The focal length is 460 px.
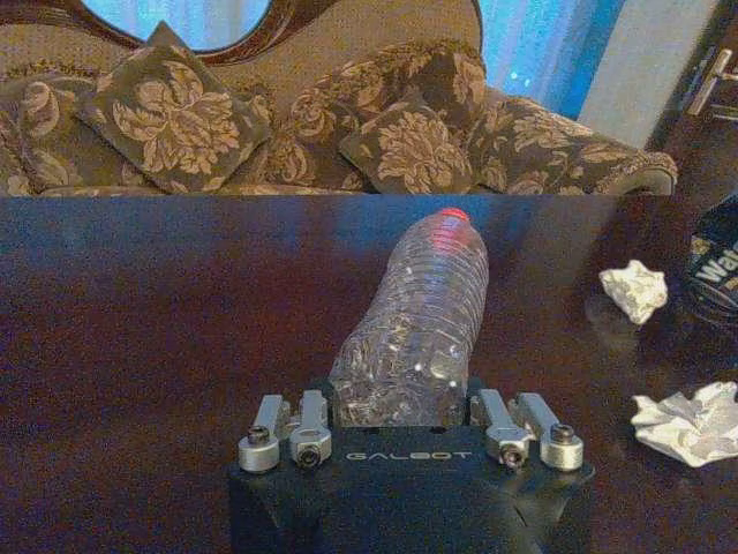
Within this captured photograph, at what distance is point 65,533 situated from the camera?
0.540 feet

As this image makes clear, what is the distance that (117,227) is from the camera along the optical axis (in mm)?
342

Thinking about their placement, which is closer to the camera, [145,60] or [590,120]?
[145,60]

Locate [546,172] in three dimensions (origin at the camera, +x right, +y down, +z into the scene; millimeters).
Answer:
(507, -320, 1313)

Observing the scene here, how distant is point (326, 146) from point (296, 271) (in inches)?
44.63

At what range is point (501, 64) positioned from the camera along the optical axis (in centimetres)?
252.4

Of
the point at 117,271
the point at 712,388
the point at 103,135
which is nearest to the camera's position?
the point at 712,388

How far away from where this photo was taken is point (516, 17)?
240.4 cm

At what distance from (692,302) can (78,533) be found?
18.40 inches

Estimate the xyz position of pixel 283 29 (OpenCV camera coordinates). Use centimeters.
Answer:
(-28.7, -82.9, 147.8)

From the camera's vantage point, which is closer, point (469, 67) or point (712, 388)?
point (712, 388)

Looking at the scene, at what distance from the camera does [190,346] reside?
0.254 metres

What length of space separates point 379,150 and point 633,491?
123.2cm

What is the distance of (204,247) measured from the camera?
342 millimetres

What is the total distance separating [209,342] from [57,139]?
3.823 feet

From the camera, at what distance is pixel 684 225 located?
22.62 inches

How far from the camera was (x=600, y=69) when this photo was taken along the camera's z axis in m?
2.181

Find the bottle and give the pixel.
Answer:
[415,324]
